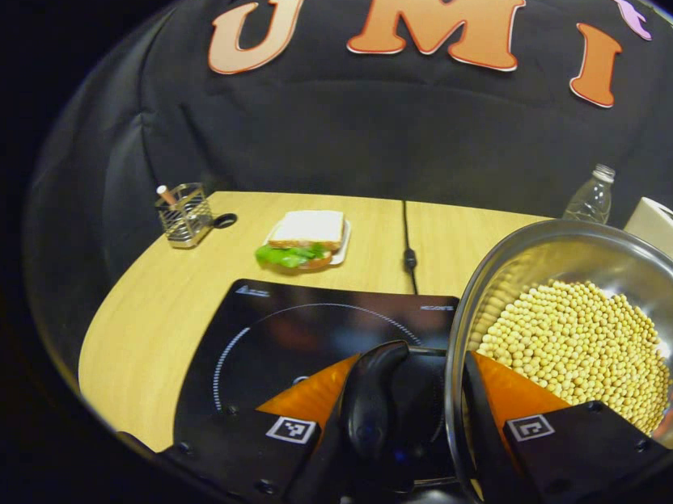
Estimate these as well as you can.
Question: Can you tell how far pixel (314, 428) is from the camera? No need to be exact.
Answer: 63 mm

Question: Can you tell how far pixel (287, 97) is from the camera? No need to be exact.
Answer: 390 mm

Question: Can you tell how far pixel (279, 102) is from the camera? No need to be exact.
Answer: 403 mm

Question: Can you tell how far pixel (496, 195) is from the camera? No need to be exact.
Answer: 375 mm

